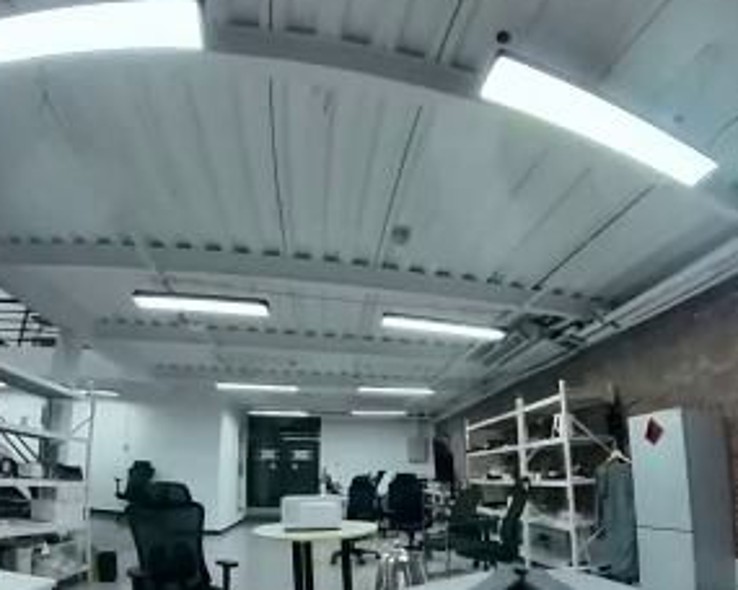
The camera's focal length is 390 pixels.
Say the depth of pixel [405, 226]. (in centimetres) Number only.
295.5

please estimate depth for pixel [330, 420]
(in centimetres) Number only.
611.3

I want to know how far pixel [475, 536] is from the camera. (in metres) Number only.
3.358

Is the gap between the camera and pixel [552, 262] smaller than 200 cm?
No

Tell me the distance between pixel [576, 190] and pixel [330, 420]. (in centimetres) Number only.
501.5

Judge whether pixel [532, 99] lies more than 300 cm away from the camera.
No

